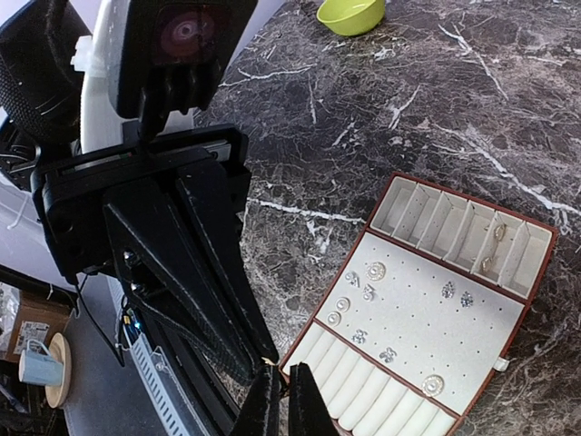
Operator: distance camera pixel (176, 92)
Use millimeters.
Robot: 86 millimeters.
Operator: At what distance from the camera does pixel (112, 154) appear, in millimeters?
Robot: 112 millimeters.
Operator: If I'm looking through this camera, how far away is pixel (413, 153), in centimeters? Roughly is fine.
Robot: 29 centimeters.
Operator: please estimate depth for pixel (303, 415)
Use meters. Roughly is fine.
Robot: 0.06 meters.
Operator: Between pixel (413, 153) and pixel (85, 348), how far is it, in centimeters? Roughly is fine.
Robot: 71 centimeters.
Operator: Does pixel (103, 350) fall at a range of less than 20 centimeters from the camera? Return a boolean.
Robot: False
